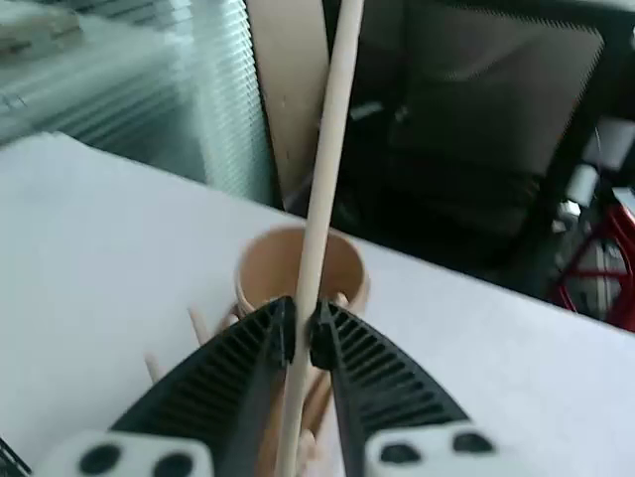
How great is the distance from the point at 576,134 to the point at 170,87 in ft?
2.566

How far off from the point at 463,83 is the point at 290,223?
372 millimetres

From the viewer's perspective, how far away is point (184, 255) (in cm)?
52.6

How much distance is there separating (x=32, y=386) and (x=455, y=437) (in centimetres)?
43.8

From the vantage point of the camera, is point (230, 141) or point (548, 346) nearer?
point (548, 346)

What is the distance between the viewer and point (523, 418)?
377mm

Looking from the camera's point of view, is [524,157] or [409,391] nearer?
[409,391]

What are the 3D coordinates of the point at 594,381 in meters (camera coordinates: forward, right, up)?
(0.402, 0.252, -0.133)

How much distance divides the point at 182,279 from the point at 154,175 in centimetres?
21.1

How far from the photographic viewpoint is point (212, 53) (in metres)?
1.050

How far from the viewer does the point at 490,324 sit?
447 mm

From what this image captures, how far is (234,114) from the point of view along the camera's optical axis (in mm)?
1183

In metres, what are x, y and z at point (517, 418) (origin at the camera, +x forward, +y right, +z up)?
(0.377, 0.171, -0.156)

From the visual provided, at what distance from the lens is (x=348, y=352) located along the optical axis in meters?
0.103

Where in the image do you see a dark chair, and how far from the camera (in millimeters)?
(477, 129), 741 millimeters

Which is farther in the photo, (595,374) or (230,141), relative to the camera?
(230,141)

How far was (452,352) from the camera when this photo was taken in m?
0.424

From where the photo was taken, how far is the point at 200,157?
1124 millimetres
